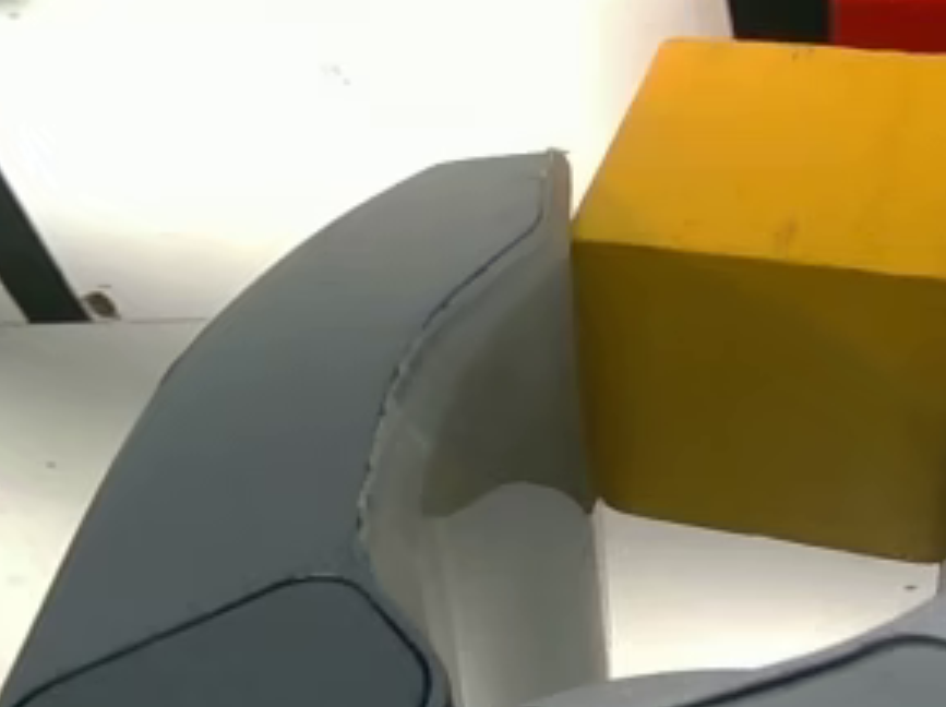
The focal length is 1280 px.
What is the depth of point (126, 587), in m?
0.077
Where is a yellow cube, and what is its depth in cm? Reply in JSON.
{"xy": [787, 430], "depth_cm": 11.5}
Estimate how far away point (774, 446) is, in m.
0.116
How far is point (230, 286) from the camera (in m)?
0.293
